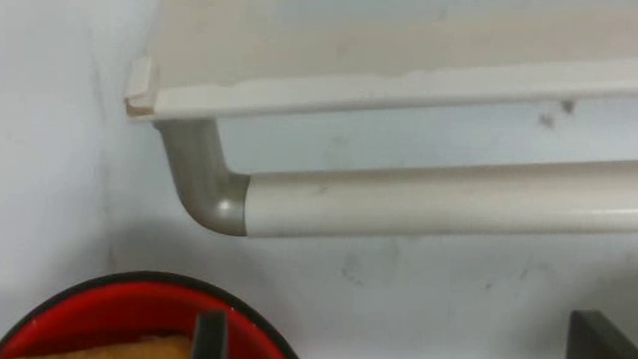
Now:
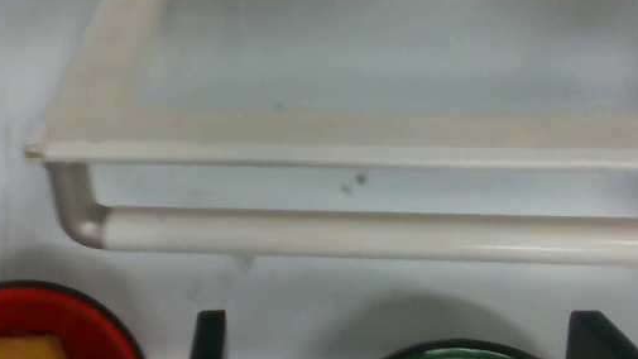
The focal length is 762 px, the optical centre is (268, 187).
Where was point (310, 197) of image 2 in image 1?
[495, 136]
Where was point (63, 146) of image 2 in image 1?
[180, 94]
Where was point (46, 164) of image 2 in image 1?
[157, 124]
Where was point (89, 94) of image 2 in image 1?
[207, 15]
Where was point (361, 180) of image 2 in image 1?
[567, 107]
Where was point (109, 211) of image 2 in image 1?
[247, 183]
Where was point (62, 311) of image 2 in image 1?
[188, 309]
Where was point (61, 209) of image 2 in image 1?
[182, 185]
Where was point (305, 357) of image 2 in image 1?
[507, 351]
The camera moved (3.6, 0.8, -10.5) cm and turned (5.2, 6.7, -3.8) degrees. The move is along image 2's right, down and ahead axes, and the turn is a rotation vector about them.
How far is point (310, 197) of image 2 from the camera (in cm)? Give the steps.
In image 1: (495, 136)
Lens distortion: small
Corrected for the turn = (495, 136) rotated by (-5.2, -6.7, 3.8) degrees = (401, 218)
Disparity in x = 401 - 310 = 91 px
Pixels from centre = 401 - 268 = 133 px
Depth = (focal length * move right - pixels from centre * move ahead) / disparity = (762 * 3.6 - 133 * (-10.5)) / 91 = (2743.2 - (-1396.5)) / 91 = 4139.7 / 91 = 45.5 cm
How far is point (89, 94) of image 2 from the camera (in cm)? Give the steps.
In image 1: (207, 15)
Lens distortion: small
Corrected for the turn = (207, 15) rotated by (-5.2, -6.7, 3.8) degrees = (127, 78)
Disparity in x = 127 - 89 = 38 px
Pixels from centre = 127 - 268 = -141 px
Depth = (focal length * move right - pixels from centre * move ahead) / disparity = (762 * 3.6 - (-141) * (-10.5)) / 38 = (2743.2 - 1480.5) / 38 = 1262.7 / 38 = 33.2 cm
